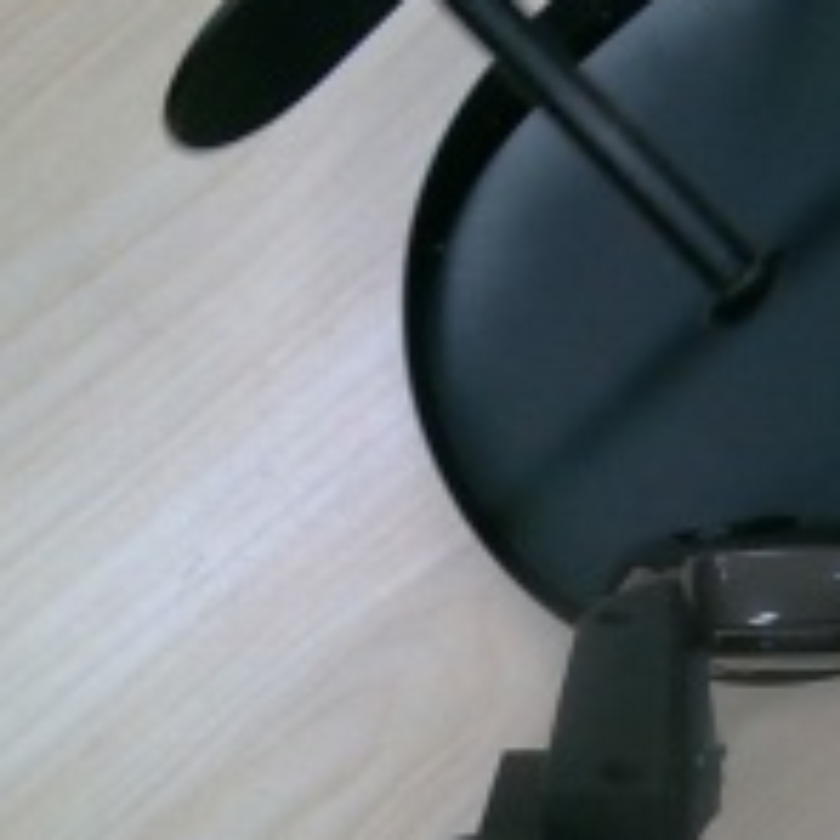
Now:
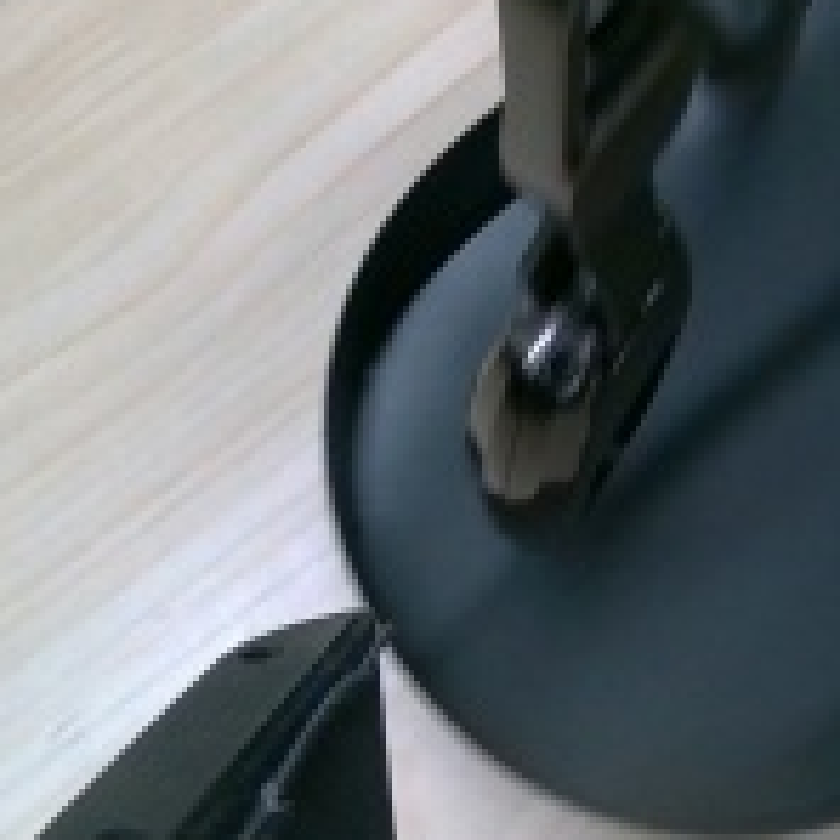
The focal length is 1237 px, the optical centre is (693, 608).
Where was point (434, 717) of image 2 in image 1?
[500, 570]
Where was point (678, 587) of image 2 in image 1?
[724, 447]
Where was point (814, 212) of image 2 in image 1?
out of view
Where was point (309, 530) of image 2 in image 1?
[388, 398]
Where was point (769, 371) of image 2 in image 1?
[813, 241]
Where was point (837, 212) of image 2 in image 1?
out of view
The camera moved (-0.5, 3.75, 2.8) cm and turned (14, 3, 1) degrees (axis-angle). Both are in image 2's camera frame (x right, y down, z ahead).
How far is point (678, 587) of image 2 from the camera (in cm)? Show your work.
Match in image 1: (724, 447)
Lens distortion: small
With the camera's turn undone = (724, 447) rotated by (-14, -3, -1) degrees = (659, 751)
Parallax in y = 751 - 587 = 164 px
Pixels from centre = 751 - 608 = 143 px
Depth = (focal length * move down - pixels from centre * move ahead) / parallax = (1237 * 3.75 - 143 * 2.8) / 164 = (4638.75 - 400.4) / 164 = 4238.35 / 164 = 25.8 cm
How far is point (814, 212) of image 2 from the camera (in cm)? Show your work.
Match in image 1: out of view, so can't triangulate
Depth: about 26.9 cm
